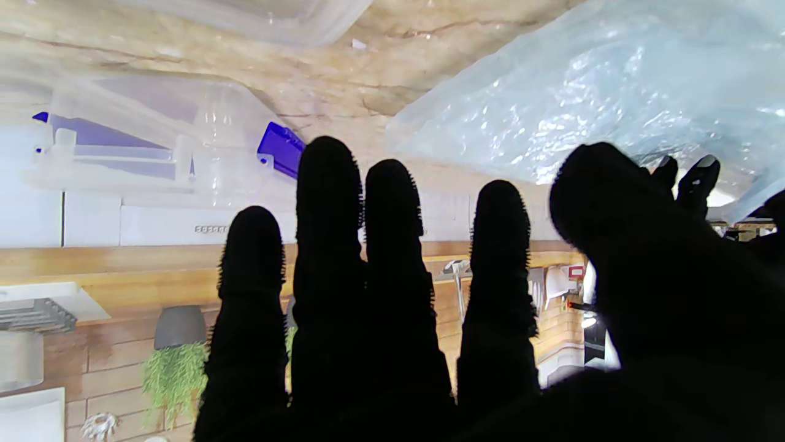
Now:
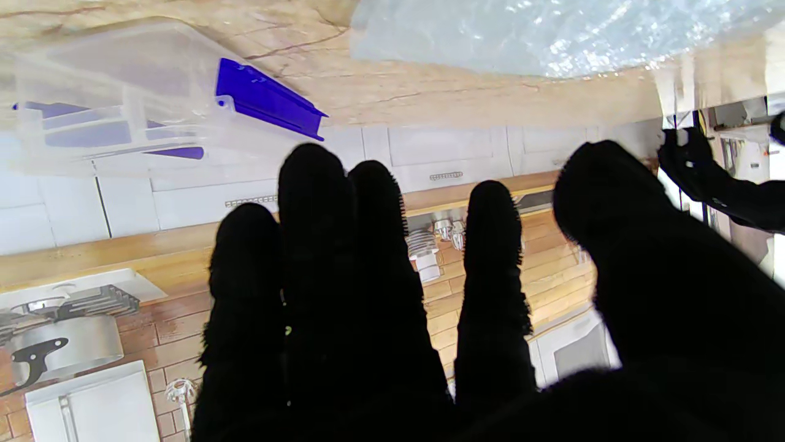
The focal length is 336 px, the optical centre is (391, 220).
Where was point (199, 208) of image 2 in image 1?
[166, 229]
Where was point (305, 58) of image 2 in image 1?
[329, 124]
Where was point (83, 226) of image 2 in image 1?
[32, 232]
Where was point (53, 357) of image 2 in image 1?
out of view
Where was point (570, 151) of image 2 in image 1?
hidden
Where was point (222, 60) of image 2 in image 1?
[270, 123]
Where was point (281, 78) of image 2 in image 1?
[297, 133]
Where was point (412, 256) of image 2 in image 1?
hidden
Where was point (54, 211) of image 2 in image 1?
[6, 209]
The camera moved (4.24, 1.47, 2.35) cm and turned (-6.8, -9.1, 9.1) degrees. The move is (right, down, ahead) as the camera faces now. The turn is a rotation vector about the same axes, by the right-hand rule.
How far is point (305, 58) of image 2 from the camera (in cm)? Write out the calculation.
In image 1: (329, 124)
Lens distortion: small
With the camera's turn undone = (329, 124) rotated by (6.8, 9.1, -9.1) degrees = (364, 89)
Disparity in x = 364 - 305 = 59 px
Pixels from centre = 364 - 391 = -27 px
Depth = (focal length * move right - pixels from centre * move ahead) / disparity = (336 * 4.24 - (-27) * 2.35) / 59 = (1424.64 - (-63.45)) / 59 = 1488.09 / 59 = 25.2 cm
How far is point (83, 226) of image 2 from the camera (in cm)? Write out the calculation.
In image 1: (32, 232)
Lens distortion: too large to triangulate
Estimated depth ≈ 39.4 cm
